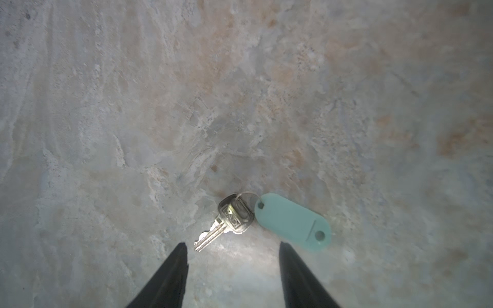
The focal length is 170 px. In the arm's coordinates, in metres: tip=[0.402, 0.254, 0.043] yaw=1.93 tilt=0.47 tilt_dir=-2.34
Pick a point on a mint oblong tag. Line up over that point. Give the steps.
Mint oblong tag: pixel (293, 222)
Spot straight below the gripper: (245, 227)
Offset right in the image ≈ 0.033 m
Offset up in the image ≈ 0.007 m
Image right, in the arm's axes = (cos(yaw), sin(yaw)) = (cos(1.93), sin(1.93)) = (-0.352, 0.936)
Image up, in the arm's axes = (-sin(yaw), cos(yaw)) = (-0.936, -0.352)
Move = offset right × image right + offset up × image up = 0.033 × (-0.352, 0.936) + 0.007 × (-0.936, -0.352) = (-0.018, 0.028) m
Goal = tip + move = (0.402, 0.254) + (-0.018, 0.028) = (0.384, 0.282) m
Length of the move = √((-0.018)² + 0.028²) = 0.033 m
Lined up already (within 0.02 m)? 0.033 ≥ 0.02, so no
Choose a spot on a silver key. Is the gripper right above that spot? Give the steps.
Silver key: pixel (224, 222)
Spot straight below the gripper: (245, 227)
Offset right in the image ≈ -0.015 m
Offset up in the image ≈ 0.002 m
Image right, in the arm's axes = (cos(yaw), sin(yaw)) = (cos(1.93), sin(1.93)) = (-0.352, 0.936)
Image up, in the arm's axes = (-sin(yaw), cos(yaw)) = (-0.936, -0.352)
Move = offset right × image right + offset up × image up = -0.015 × (-0.352, 0.936) + 0.002 × (-0.936, -0.352) = (0.003, -0.015) m
Goal = tip + move = (0.402, 0.254) + (0.003, -0.015) = (0.405, 0.239) m
Length of the move = √(0.003² + (-0.015)²) = 0.015 m
Lined up (within 0.02 m)? 0.015 < 0.02, so yes
